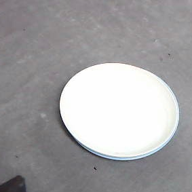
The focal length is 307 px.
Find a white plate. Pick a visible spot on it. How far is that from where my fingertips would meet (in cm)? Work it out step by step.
Where the fingertips would meet: pixel (143, 183), depth ≈ 12.3 cm
White plate: pixel (119, 110), depth ≈ 55.8 cm
Ahead = object depth − fingertip depth = 55.8 − 12.3 = 43.5 cm
Right of the fingertips ≈ -4.0 cm
Down from the fingertips ≈ -2.6 cm
Straight-line distance = √(ahead² + right² + down²) = √(43.5² + (-4.0)² + (-2.6)²) = 43.8 cm
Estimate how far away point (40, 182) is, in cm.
46.9
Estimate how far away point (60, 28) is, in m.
0.667
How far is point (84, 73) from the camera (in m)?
0.589
